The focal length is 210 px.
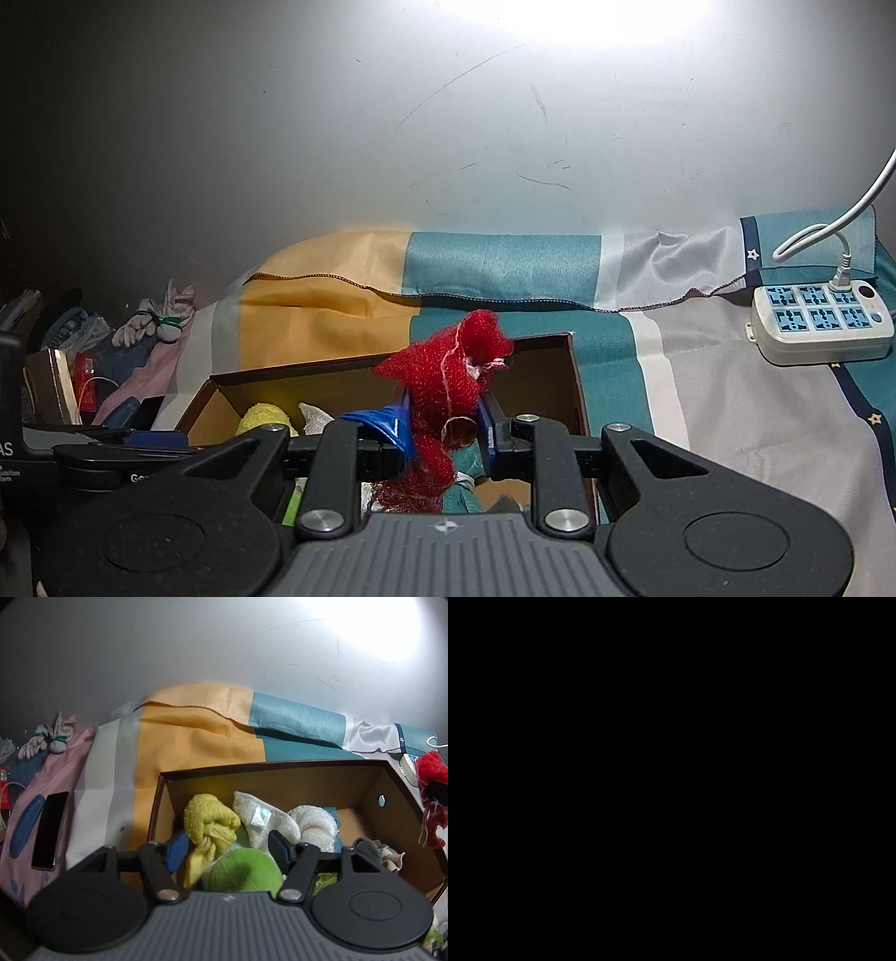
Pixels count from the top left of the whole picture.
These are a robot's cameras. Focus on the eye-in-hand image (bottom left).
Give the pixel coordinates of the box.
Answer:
(375,782)

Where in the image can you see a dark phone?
(50, 829)

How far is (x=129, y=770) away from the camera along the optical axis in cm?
32.8

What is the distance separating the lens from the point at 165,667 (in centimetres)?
38.4

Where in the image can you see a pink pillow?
[75, 754]

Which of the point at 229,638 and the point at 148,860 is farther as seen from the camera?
the point at 229,638

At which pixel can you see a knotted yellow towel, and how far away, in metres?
(208, 821), 0.217 metres

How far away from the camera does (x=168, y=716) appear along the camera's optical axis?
353mm

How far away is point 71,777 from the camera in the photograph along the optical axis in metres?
0.36

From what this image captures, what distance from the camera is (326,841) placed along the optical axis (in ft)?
0.66

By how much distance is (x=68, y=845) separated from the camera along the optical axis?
20.9cm

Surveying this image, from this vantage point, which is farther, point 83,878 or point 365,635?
point 365,635

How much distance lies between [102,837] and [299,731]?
1.349 ft

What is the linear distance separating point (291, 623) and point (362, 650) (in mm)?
184

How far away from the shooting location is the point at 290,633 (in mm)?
331

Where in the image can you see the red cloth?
(430, 770)

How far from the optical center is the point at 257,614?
307 mm

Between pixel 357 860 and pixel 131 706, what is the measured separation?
0.46 m

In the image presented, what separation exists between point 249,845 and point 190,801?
91mm

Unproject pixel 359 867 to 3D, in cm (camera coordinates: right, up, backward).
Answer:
(5.9, -3.8, -7.6)

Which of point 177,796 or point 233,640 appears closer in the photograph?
point 177,796

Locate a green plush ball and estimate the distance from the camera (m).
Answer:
(243, 874), 0.169 m

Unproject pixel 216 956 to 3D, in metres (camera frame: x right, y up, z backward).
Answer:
(-0.004, -0.041, -0.036)
